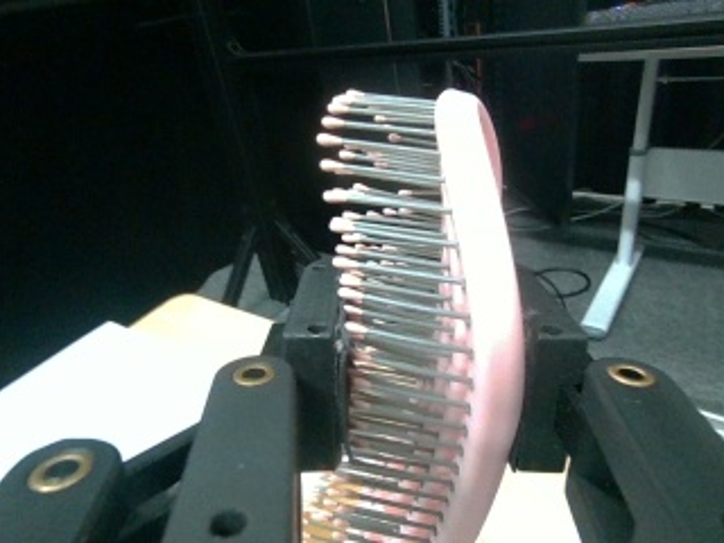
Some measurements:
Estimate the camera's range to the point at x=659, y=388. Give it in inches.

Somewhere near 3 in.

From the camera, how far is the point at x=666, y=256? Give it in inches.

About 60 in.

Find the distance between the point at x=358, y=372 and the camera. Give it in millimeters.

Roughly 89 mm.

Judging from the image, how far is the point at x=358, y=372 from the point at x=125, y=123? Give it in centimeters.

It's about 130 cm.

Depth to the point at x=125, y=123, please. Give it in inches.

About 47 in.

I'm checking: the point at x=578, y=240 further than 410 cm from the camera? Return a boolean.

False

